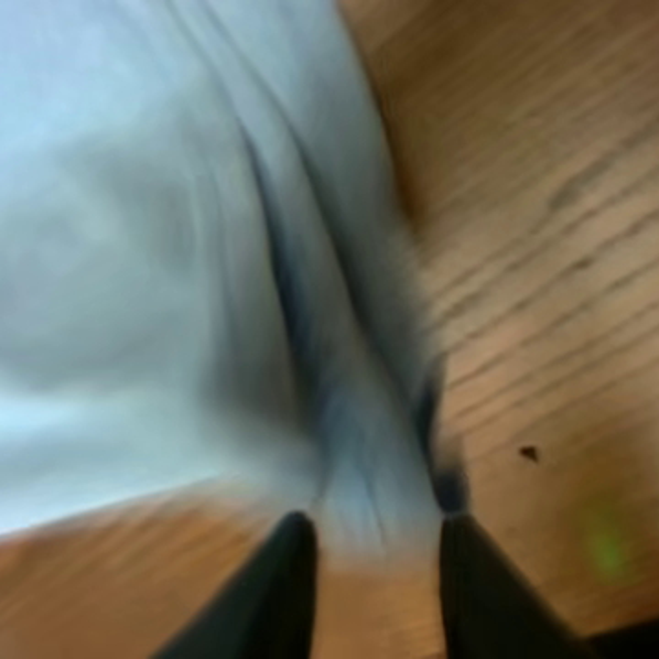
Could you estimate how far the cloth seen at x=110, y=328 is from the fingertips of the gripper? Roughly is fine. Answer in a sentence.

I'd put it at 11cm.

